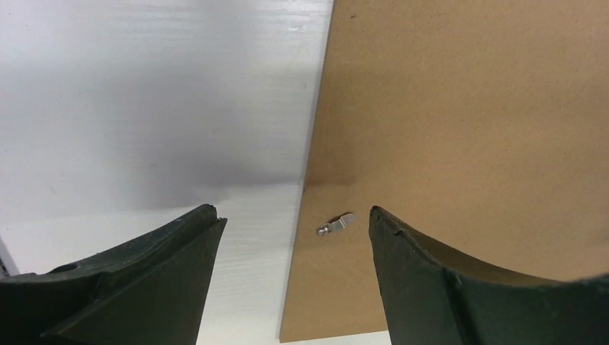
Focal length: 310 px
Give the depth of point x=314, y=246 relative to the camera. In centimetres, please. A rough figure will do.

The estimated depth of point x=314, y=246 from the camera is 19 cm.

Along the viewing direction, how far away is point x=345, y=282 (centimetres)? A rough figure will do.

The camera sees point x=345, y=282 at a depth of 21 cm.

How far does point x=270, y=247 lie from the point of view of this shot (centimetres)? A rough figure will do.

The estimated depth of point x=270, y=247 from the camera is 18 cm.

